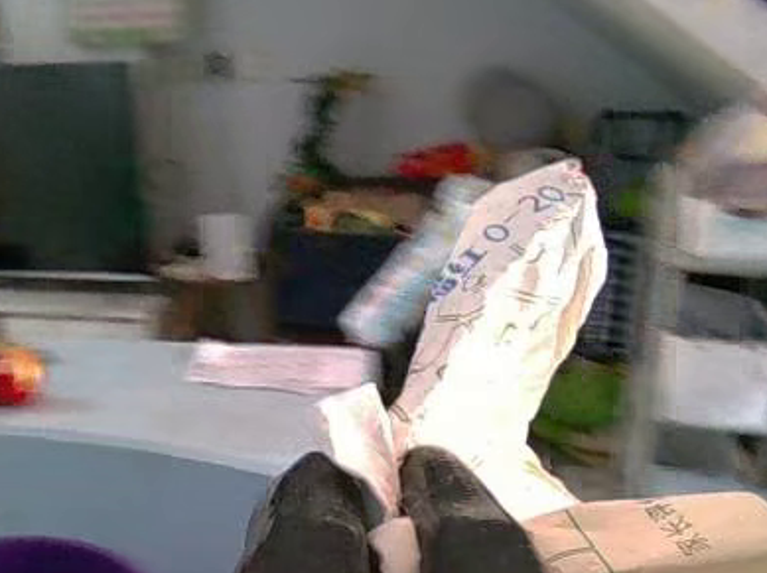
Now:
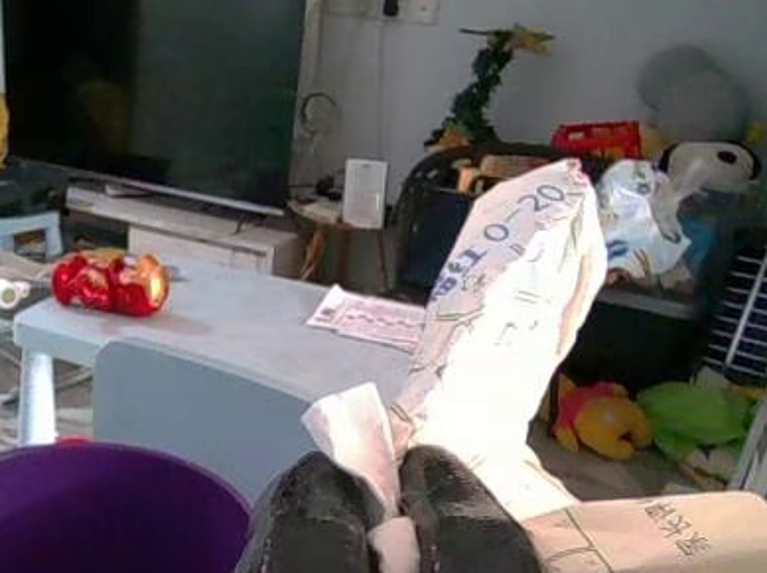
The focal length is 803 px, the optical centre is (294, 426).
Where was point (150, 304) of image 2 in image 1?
[18, 390]
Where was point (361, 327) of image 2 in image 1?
[244, 376]
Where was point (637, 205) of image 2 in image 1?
hidden
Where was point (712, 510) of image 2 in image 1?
on the gripper
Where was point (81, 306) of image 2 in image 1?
out of view
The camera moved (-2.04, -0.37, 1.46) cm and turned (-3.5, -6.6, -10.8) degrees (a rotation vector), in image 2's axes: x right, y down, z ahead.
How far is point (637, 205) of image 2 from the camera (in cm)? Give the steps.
In image 1: hidden, so can't triangulate
Estimated depth ≈ 146.6 cm
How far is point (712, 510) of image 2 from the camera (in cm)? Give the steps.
In image 1: it moves with the camera, so can't triangulate
Estimated depth ≈ 8.7 cm
